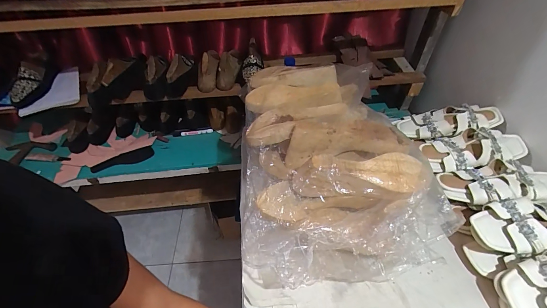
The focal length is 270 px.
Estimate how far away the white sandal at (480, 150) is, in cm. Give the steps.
Opposite edges: (426, 157), (522, 139)
True span ≈ 24.0 cm
Span in the image = √((522 - 426)² + (157 - 139)²) = 98 px
Distance from the camera = focal length × true span / span in the image = 270 × 24.0 / 98 = 66.1 cm
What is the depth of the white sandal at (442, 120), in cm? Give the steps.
Opposite edges: (400, 130), (500, 112)
True span ≈ 28.1 cm
Span in the image = √((500 - 400)² + (130 - 112)²) = 102 px
Distance from the camera = focal length × true span / span in the image = 270 × 28.1 / 102 = 74.4 cm
